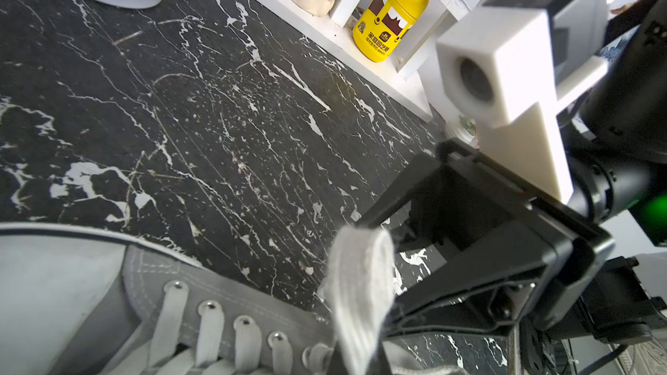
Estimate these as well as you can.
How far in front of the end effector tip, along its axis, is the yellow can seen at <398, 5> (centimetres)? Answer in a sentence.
Measured along the approach axis, the fingertips are short of the yellow can seen at <398, 5> by 38.4 centimetres.
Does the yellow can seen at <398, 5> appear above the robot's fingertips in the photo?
Yes.
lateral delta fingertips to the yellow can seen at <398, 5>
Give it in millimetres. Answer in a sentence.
To line the gripper up with the yellow can seen at <398, 5>, it needs to move 54 millimetres to the right.
